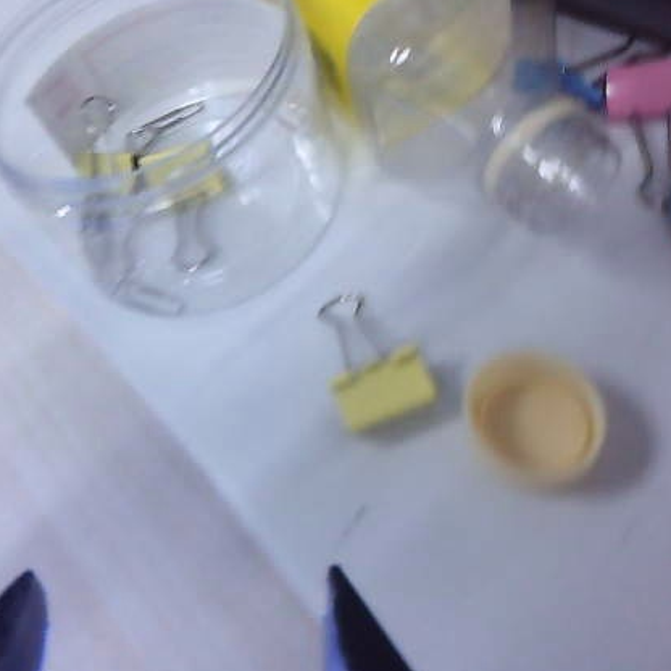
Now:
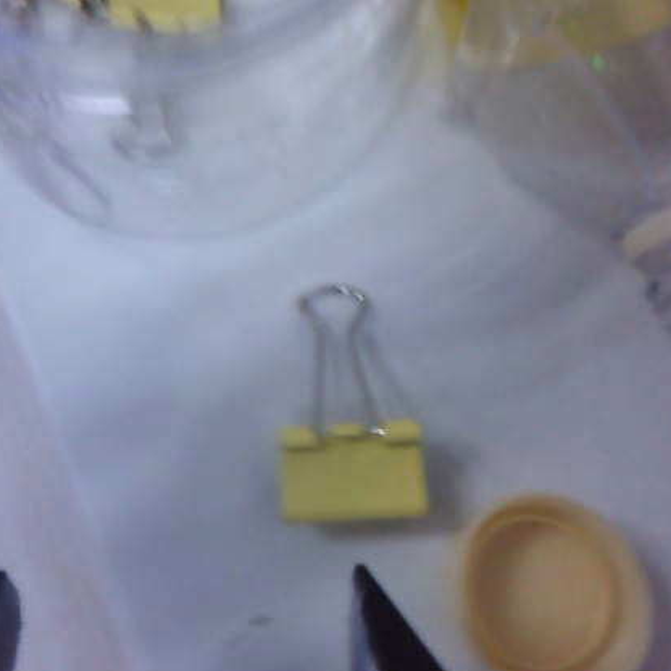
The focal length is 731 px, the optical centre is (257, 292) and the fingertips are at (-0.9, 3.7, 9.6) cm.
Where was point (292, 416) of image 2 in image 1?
[334, 374]
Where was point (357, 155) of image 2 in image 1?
[329, 220]
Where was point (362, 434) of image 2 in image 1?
[379, 363]
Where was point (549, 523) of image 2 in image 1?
[522, 378]
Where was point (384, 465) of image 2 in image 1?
[399, 376]
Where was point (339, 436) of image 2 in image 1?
[365, 369]
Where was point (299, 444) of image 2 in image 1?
[341, 382]
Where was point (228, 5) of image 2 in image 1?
[211, 149]
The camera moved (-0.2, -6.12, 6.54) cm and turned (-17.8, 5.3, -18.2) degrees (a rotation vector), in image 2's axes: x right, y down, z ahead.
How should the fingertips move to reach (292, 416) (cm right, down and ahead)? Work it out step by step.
Same point in image 1: (334, 374)
Lens distortion: small
Without the rotation = (334, 374) rotated by (17.8, -5.3, 18.2) degrees = (274, 158)
Parallax in y = 158 − 416 = -258 px
Pixels from centre = 158 − 292 = -134 px
Depth = (focal length × move down − pixels from centre × move ahead) / parallax = (731 × (-6.12) − (-134) × 6.54) / (-258) = (-4473.72 − (-876.36)) / (-258) = -3597.36 / (-258) = 13.9 cm
Right of the camera = (x − centre x) × depth / focal length = (292 − 257) × 13.9 / 731 = 0.7 cm
Down from the camera = (y − centre y) × depth / focal length = (416 − 292) × 13.9 / 731 = 2.4 cm
From the fingertips = (right, down, depth) − fingertips = (0.7, 2.4, 13.9) − (-0.9, 3.7, 9.6) = (1.6, -1.3, 4.3) cm
Between the fingers? no
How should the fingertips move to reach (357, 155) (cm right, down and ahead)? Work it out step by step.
Same point in image 1: (329, 220)
Lens distortion: small
Without the rotation = (329, 220) rotated by (17.8, -5.3, 18.2) degrees = (323, -1)
Parallax in y = -1 − 155 = -156 px
Pixels from centre = -1 − 292 = -293 px
Depth = (focal length × move down − pixels from centre × move ahead) / parallax = (731 × (-6.12) − (-293) × 6.54) / (-156) = (-4473.72 − (-1916.22)) / (-156) = -2557.5 / (-156) = 16.4 cm
Right of the camera = (x − centre x) × depth / focal length = (357 − 257) × 16.4 / 731 = 2.2 cm
Down from the camera = (y − centre y) × depth / focal length = (155 − 292) × 16.4 / 731 = -3.1 cm
From the fingertips = (right, down, depth) − fingertips = (2.2, -3.1, 16.4) − (-0.9, 3.7, 9.6) = (3.1, -6.8, 6.8) cm
Between the fingers? no
